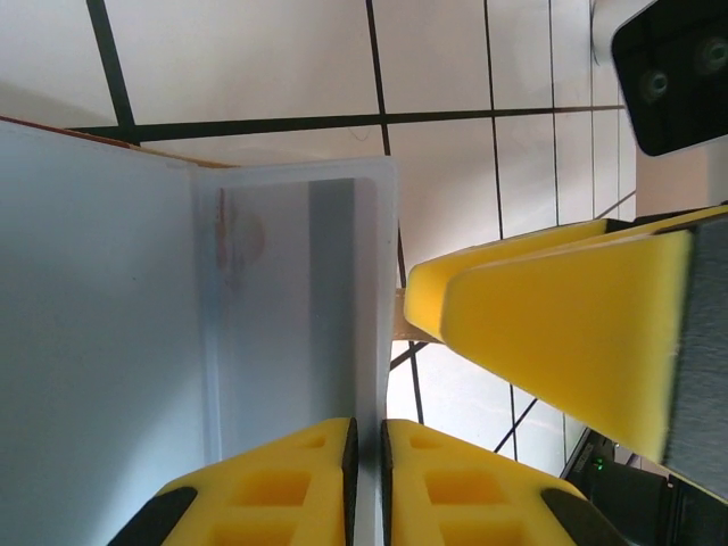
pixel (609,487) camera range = 39.2 centimeters
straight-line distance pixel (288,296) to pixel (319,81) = 8.4 centimeters
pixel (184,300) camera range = 11.2 centimeters
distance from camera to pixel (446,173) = 21.6 centimeters
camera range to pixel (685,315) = 6.5 centimeters
